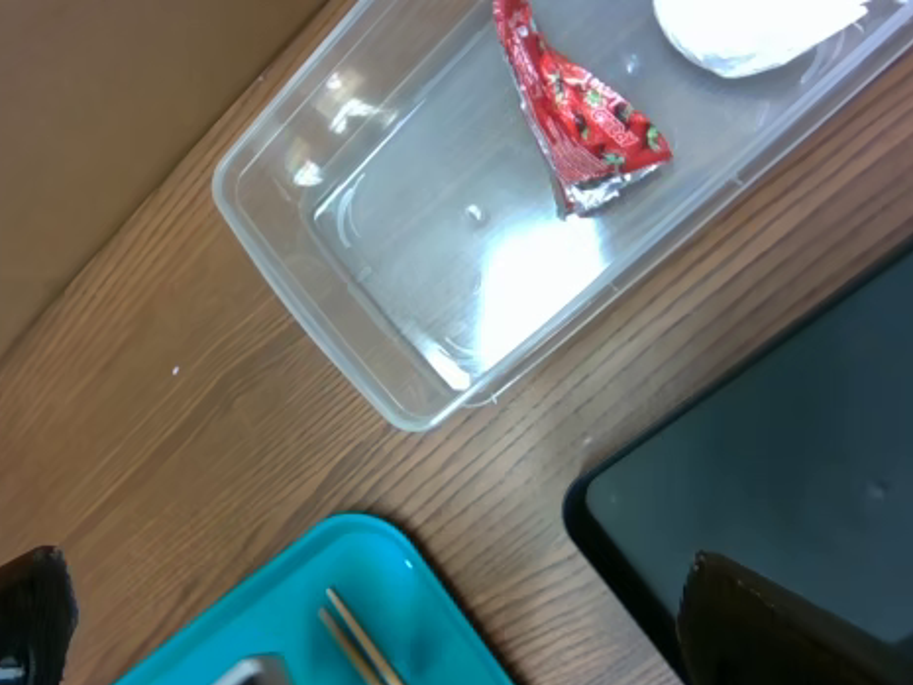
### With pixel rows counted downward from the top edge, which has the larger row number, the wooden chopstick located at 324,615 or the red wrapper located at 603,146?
The wooden chopstick.

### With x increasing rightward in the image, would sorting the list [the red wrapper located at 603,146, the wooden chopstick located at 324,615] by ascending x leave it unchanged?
No.

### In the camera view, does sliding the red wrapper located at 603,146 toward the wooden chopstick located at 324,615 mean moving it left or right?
Left.

